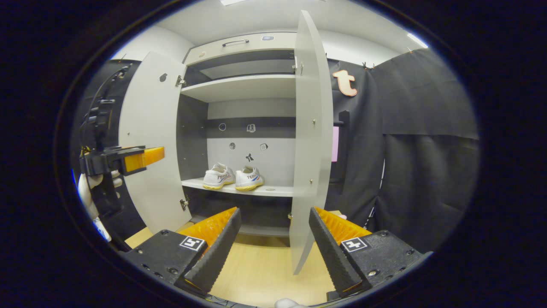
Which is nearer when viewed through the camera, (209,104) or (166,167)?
(166,167)

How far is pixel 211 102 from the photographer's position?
645 millimetres

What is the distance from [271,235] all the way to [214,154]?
0.567 m

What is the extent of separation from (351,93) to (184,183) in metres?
1.215

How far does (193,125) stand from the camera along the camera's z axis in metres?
0.567

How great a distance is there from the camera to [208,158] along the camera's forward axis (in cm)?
73.6

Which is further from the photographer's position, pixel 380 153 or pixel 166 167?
pixel 380 153

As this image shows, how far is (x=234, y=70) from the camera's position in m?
0.550

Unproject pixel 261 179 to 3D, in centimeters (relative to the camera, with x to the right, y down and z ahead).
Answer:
(-5.1, 9.5, 51.5)

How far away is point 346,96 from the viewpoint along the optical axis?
2.723 ft

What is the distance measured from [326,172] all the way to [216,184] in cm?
38.0

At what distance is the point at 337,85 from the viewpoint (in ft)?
2.714

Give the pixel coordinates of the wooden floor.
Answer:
(260, 265)

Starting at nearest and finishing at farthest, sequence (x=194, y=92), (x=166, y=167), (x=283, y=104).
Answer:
1. (x=166, y=167)
2. (x=194, y=92)
3. (x=283, y=104)

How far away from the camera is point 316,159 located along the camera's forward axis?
0.603 ft

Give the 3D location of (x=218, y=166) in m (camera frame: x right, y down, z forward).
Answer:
(-0.226, 0.041, 0.511)

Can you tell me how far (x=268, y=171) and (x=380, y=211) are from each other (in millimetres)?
1048

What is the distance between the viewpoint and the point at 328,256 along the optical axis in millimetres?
70
